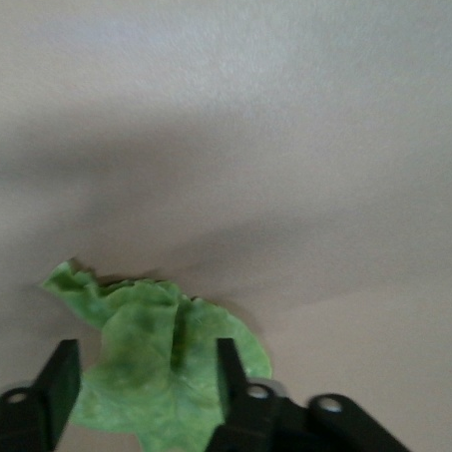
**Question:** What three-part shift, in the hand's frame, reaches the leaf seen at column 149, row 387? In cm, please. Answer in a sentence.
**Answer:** The three-part move needed to put the fingertips on the leaf is 0.1 cm right, 0.9 cm down and 1.0 cm back.

